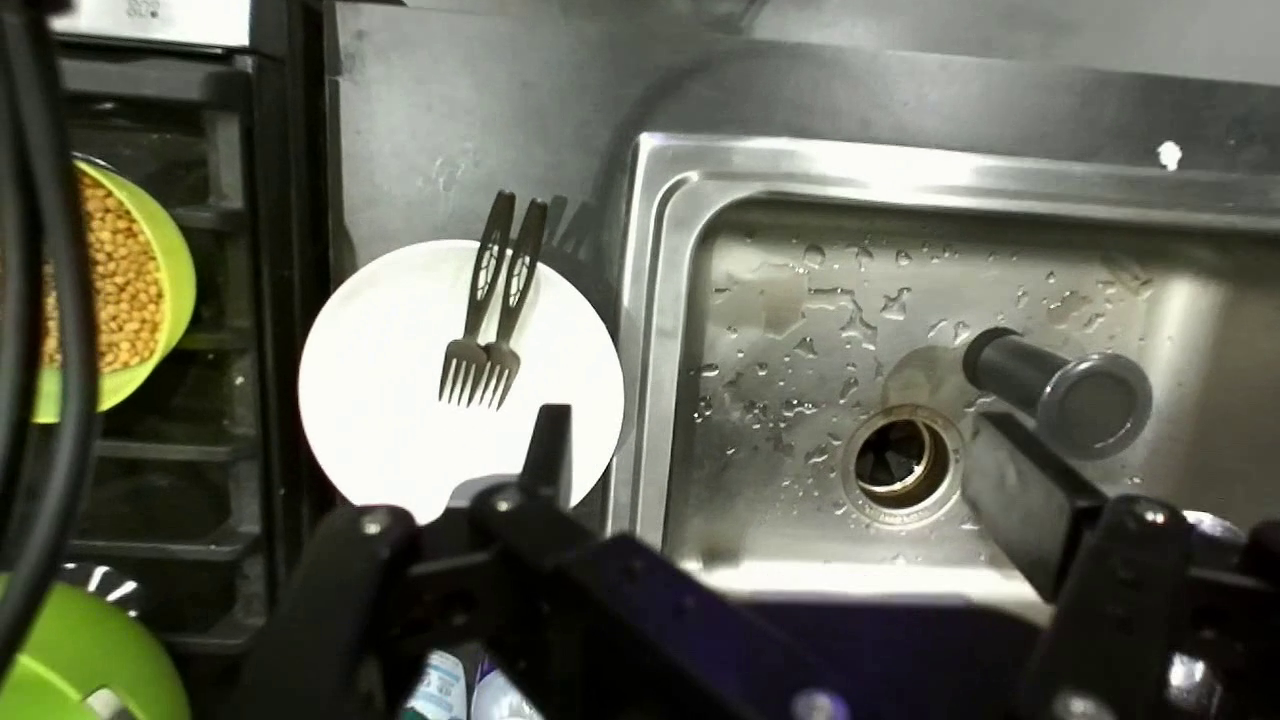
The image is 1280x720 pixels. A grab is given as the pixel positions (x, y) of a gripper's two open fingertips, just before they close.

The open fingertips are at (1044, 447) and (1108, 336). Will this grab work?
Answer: Yes

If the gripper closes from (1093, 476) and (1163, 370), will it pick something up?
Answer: No

